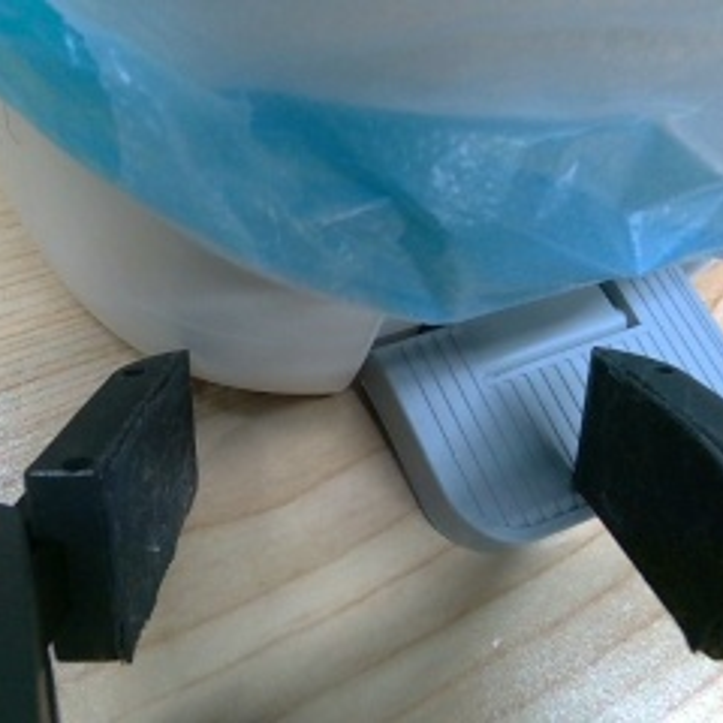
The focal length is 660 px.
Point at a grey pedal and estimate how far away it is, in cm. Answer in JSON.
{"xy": [474, 384], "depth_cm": 11.1}
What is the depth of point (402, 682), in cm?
9.6
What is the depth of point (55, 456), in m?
0.065
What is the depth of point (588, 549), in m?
0.112
